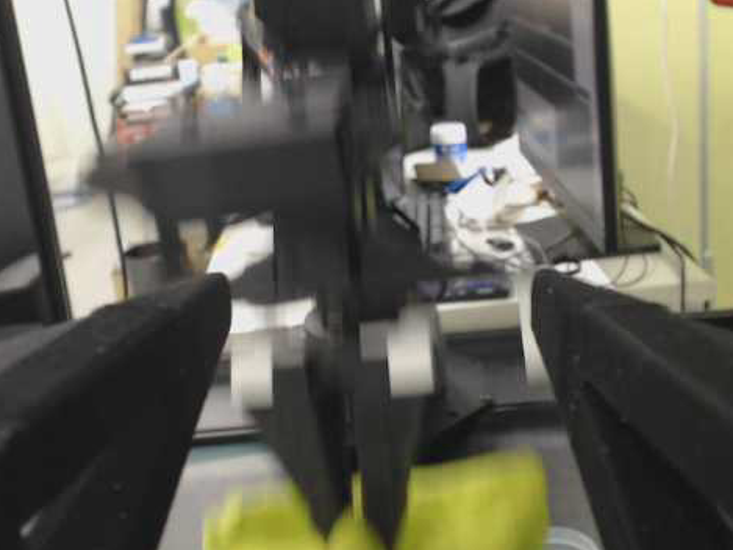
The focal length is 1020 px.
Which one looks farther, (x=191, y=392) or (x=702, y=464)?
(x=191, y=392)

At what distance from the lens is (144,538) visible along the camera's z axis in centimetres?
12.2

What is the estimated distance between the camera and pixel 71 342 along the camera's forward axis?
112mm

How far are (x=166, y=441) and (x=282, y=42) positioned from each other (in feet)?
0.93

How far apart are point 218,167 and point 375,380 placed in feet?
0.28

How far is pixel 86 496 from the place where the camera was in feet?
0.40

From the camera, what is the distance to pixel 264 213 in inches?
11.78

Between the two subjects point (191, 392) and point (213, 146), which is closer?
point (191, 392)

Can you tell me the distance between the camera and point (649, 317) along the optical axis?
0.12 metres

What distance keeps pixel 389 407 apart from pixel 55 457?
0.744ft

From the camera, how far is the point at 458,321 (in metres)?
0.91

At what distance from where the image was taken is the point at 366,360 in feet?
1.05

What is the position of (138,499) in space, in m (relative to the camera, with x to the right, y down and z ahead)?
(-0.028, 0.027, 0.124)

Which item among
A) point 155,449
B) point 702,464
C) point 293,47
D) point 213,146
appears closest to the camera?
point 702,464

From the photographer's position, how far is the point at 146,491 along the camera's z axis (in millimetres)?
125

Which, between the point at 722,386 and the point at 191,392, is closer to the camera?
the point at 722,386

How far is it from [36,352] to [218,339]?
0.144ft

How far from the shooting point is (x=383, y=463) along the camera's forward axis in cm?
31.7

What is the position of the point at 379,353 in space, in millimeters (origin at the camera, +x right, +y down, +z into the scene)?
(4, 25, 321)

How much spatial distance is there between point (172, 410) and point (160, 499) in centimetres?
1.2

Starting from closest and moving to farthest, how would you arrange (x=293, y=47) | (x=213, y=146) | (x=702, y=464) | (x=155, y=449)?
1. (x=702, y=464)
2. (x=155, y=449)
3. (x=213, y=146)
4. (x=293, y=47)

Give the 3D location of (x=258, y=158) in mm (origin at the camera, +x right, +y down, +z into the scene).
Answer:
(-31, -33, 290)

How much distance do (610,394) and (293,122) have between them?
19.2cm
